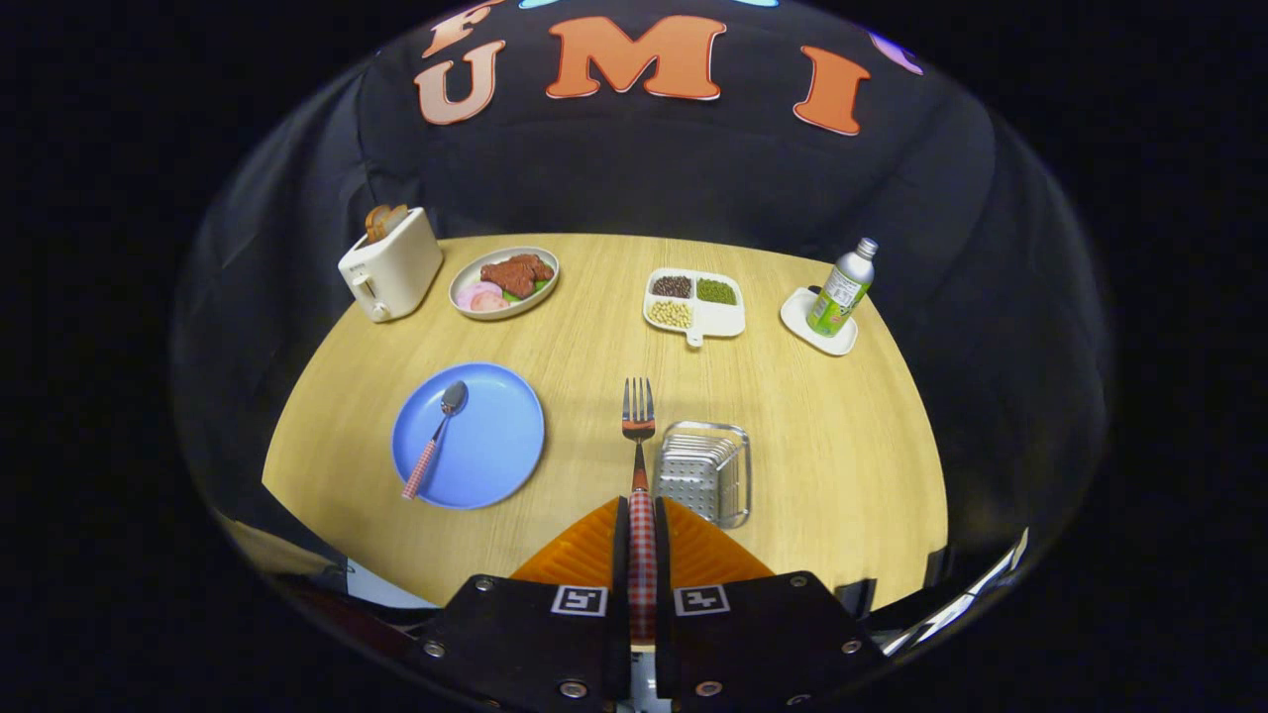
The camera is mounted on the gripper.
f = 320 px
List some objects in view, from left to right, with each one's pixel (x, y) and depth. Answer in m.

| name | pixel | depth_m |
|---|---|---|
| white toaster | [390, 276] | 0.400 |
| spoon with checkered handle | [454, 397] | 0.363 |
| blue plate | [489, 448] | 0.335 |
| brown meat | [516, 278] | 0.503 |
| white divided tray | [708, 319] | 0.460 |
| white divided tray | [794, 311] | 0.487 |
| green bottle | [852, 274] | 0.342 |

